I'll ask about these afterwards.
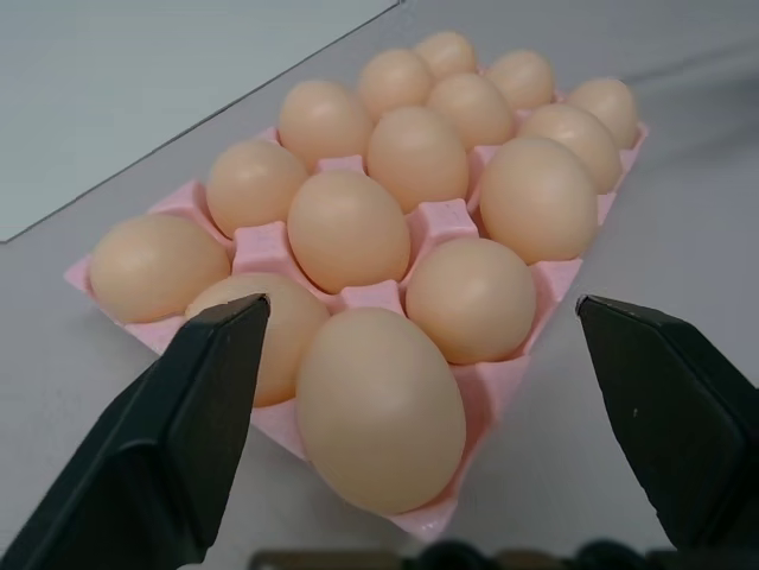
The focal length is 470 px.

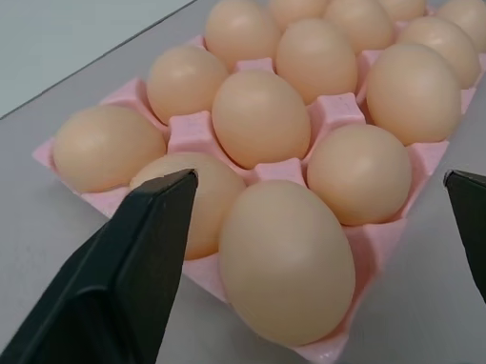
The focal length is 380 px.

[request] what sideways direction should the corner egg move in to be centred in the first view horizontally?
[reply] left
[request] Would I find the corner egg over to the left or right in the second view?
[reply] right
